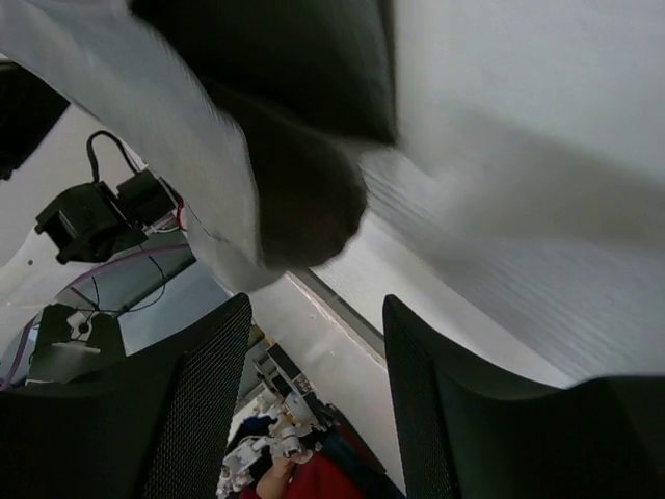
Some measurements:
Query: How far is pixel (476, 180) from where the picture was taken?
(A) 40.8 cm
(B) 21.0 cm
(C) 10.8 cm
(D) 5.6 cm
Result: (C)
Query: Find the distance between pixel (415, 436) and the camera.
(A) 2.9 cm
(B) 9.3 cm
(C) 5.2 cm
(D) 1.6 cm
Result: (B)
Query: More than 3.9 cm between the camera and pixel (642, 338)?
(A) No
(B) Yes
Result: (B)
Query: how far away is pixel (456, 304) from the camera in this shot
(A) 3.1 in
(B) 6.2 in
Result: (B)
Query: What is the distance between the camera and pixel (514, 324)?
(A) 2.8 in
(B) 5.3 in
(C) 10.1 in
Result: (B)
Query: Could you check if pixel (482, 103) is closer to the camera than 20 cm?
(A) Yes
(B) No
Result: (A)
